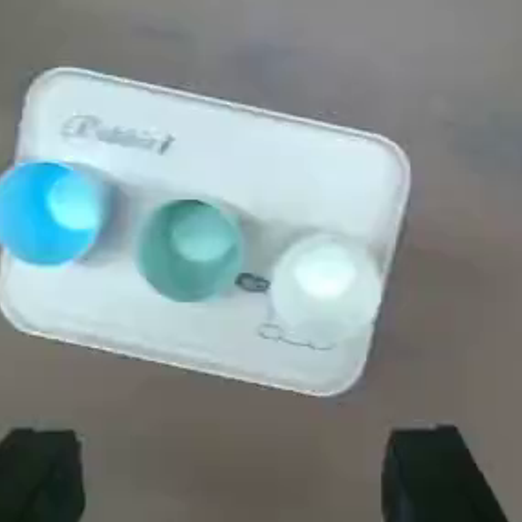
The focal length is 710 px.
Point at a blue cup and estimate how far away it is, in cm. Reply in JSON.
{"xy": [50, 213], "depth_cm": 56.2}
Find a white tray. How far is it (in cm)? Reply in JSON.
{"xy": [226, 151], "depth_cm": 56.5}
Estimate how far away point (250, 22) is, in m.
0.549
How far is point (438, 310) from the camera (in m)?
0.584
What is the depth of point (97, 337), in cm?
59.2
